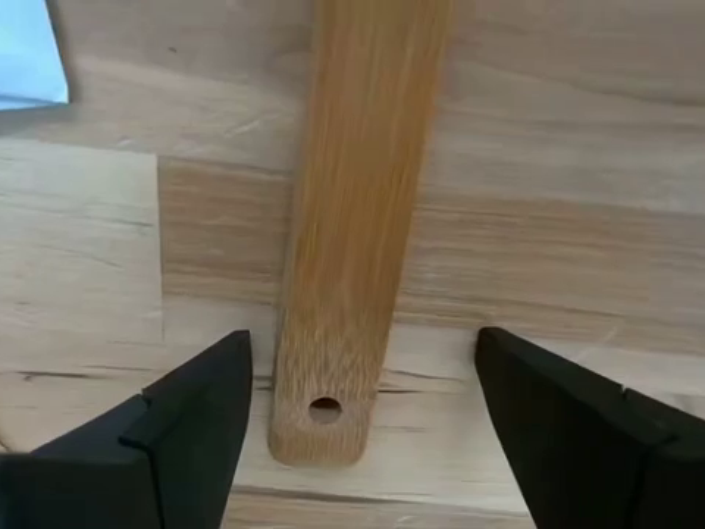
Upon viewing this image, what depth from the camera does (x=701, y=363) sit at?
0.345 ft

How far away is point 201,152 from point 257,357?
0.149 feet

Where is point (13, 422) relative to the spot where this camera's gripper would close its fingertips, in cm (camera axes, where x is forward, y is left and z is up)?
(0.2, 8.8, -2.0)

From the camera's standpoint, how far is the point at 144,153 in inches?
3.36

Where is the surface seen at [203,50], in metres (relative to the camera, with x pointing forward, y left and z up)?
(0.078, 0.025, 0.036)

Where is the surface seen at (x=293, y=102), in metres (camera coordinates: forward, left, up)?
(0.082, 0.010, 0.028)

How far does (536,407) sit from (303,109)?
0.215ft

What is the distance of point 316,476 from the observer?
0.12 meters

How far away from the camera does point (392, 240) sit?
0.09m

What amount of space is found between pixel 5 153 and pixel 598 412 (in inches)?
4.30

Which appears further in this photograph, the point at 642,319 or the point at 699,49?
the point at 642,319

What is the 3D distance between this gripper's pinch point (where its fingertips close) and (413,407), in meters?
0.02

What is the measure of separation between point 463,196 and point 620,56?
33 millimetres

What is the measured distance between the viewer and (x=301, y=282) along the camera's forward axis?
90mm

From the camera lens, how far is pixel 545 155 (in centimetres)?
8.6

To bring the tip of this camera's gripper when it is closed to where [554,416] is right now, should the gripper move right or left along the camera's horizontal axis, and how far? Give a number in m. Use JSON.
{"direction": "right", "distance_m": 0.028}

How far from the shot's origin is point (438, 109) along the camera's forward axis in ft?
0.27

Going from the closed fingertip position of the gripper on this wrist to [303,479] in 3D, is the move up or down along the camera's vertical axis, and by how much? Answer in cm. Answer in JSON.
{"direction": "down", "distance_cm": 3.6}

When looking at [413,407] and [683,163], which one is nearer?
[683,163]

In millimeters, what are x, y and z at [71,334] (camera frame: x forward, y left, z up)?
(101, 62, -15)

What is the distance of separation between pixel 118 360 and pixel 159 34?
6.9 centimetres

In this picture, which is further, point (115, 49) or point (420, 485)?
point (420, 485)

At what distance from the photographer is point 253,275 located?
96 millimetres

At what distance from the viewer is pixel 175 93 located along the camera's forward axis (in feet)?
0.27

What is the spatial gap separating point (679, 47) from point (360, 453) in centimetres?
9.9
